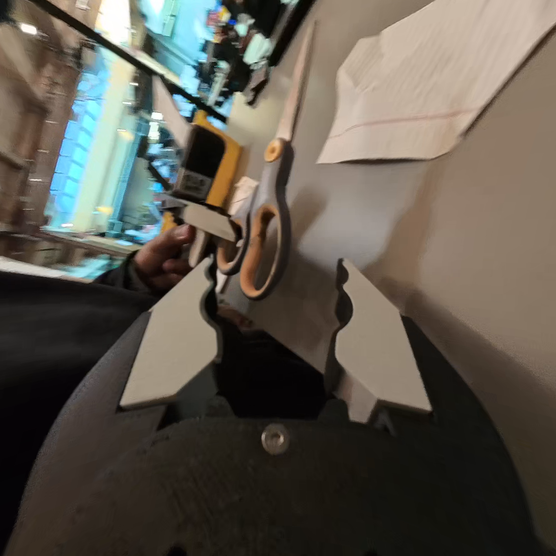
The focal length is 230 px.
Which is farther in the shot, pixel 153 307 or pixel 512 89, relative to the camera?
pixel 512 89

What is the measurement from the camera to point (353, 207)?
202 millimetres

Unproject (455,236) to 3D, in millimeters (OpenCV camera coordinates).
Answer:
(99, -23, 130)

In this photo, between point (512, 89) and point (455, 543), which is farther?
point (512, 89)

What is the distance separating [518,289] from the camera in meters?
0.104

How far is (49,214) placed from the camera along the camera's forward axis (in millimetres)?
4997

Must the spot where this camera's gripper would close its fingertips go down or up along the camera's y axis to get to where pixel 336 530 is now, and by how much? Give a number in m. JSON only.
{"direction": "down", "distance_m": 0.056}

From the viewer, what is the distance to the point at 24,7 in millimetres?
3605

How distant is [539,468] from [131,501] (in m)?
0.136

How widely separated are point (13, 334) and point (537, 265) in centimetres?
31.6

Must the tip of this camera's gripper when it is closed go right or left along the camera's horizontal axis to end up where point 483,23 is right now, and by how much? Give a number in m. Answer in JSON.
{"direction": "right", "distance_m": 0.129}

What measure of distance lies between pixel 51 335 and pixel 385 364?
0.233 m

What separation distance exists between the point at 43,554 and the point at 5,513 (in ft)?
0.470

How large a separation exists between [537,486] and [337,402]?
97mm

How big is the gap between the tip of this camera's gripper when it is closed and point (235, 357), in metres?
0.126

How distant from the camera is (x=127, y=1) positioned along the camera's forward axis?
480.3 centimetres

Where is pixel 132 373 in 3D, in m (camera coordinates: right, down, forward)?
(-0.042, 0.027, 0.067)

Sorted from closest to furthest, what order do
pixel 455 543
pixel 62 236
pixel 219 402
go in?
pixel 455 543 < pixel 219 402 < pixel 62 236

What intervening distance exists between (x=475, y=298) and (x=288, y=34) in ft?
1.848

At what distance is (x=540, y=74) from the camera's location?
0.116 meters

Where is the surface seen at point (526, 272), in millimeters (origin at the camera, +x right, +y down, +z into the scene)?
(110, -2, 103)

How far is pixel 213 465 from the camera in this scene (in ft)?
0.150

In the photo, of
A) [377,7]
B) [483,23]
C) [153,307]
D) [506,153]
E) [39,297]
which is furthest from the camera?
[377,7]

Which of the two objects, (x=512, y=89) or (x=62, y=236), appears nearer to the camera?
(x=512, y=89)

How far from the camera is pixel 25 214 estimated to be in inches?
185.98

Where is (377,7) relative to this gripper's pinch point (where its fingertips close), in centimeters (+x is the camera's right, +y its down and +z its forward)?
(10.2, -26.3, 8.7)

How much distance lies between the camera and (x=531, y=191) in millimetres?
108
